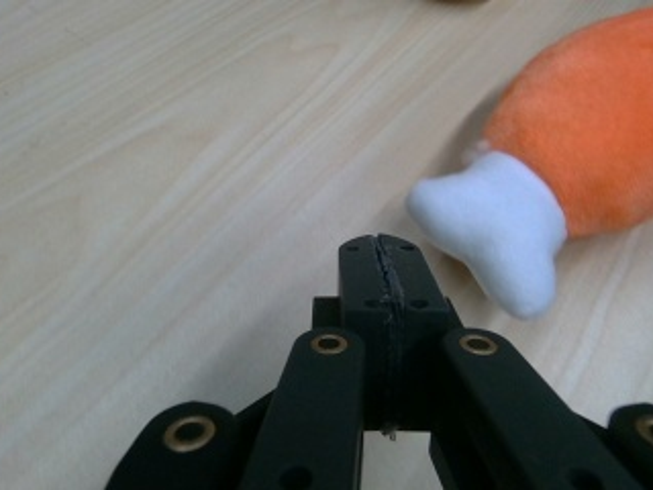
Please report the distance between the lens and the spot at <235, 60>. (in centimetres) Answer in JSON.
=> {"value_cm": 20.6}
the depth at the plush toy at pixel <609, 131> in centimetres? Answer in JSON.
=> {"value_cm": 13.5}
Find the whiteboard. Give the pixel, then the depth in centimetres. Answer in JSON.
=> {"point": null, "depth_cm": null}
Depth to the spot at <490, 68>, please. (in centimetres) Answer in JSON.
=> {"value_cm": 21.2}
